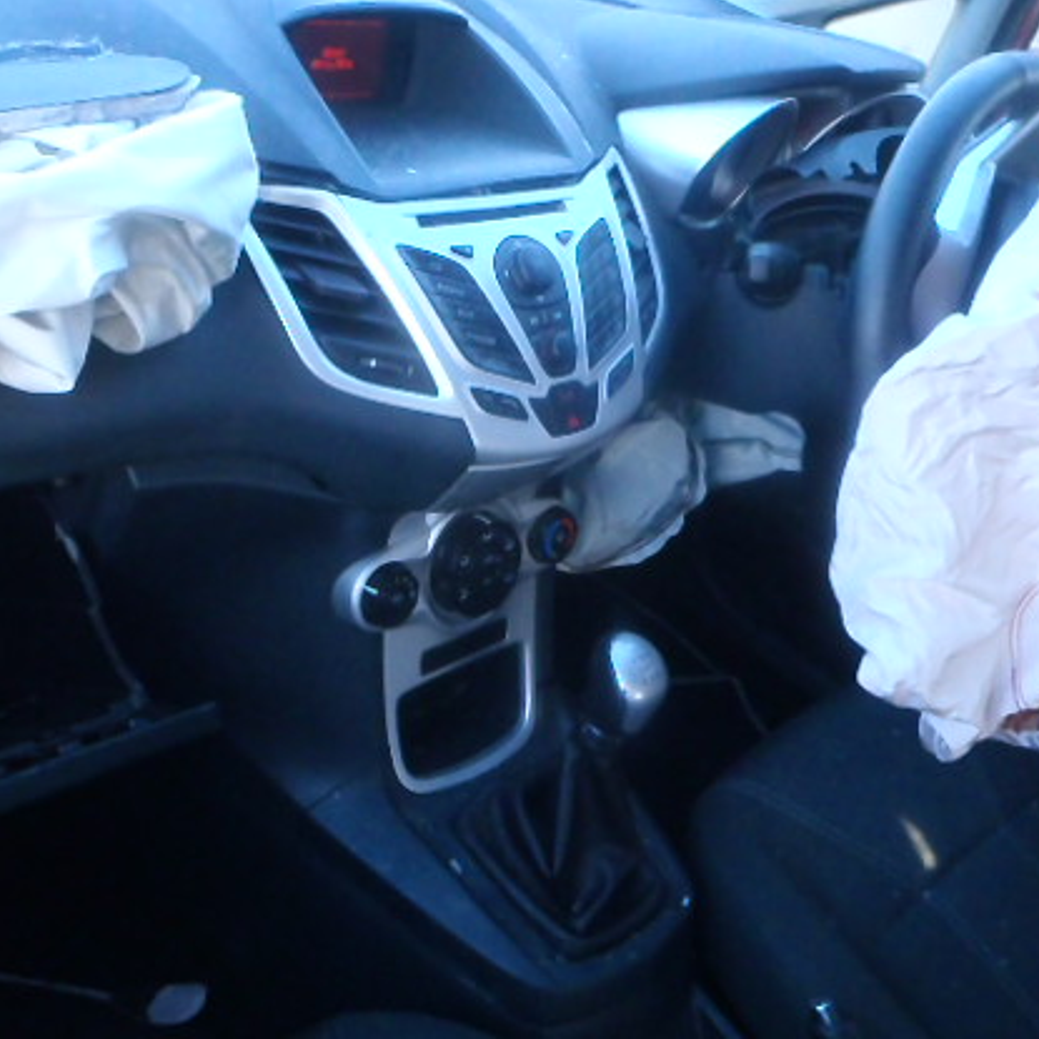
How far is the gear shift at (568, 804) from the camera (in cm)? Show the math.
Edge pixels: (602, 636), (602, 951)
Physical span: about 19.8 cm
Span in pixels = 951 - 636 = 315 px
Focal length: about 1300 px
Depth = focal length * physical span / span in pixels = 1300 * 19.8 / 315 = 81.7 cm
